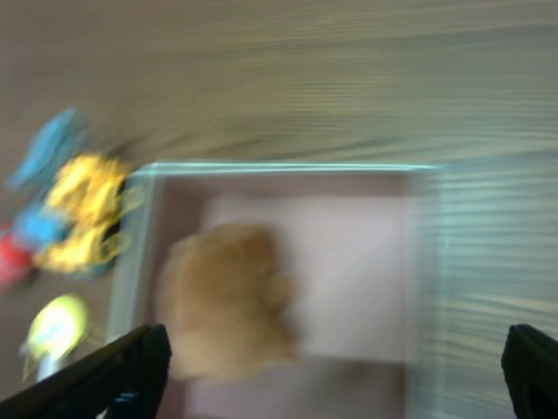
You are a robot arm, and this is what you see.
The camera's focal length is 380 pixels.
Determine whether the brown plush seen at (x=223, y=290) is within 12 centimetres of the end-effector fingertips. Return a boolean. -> False
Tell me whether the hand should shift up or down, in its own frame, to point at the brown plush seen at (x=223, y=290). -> Down
